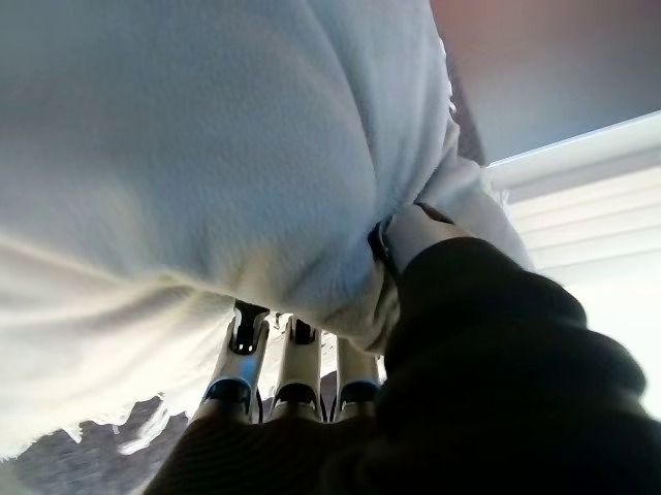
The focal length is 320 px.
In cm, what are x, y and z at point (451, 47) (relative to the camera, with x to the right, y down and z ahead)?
(28.4, -47.9, 73.3)

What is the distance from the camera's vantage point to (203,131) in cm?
6.4

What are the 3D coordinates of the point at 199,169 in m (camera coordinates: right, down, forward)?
(-0.026, -0.017, 0.065)

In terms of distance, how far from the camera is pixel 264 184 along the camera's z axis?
0.07 metres

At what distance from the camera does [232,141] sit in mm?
65

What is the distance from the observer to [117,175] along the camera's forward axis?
64mm

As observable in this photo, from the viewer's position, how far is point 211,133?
0.210 ft

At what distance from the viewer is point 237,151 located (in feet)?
0.21

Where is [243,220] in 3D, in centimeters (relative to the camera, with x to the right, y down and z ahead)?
(-1.8, -0.7, 6.7)

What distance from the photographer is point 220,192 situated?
0.07 m

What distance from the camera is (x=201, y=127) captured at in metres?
0.06

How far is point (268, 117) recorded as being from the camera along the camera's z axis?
0.07m
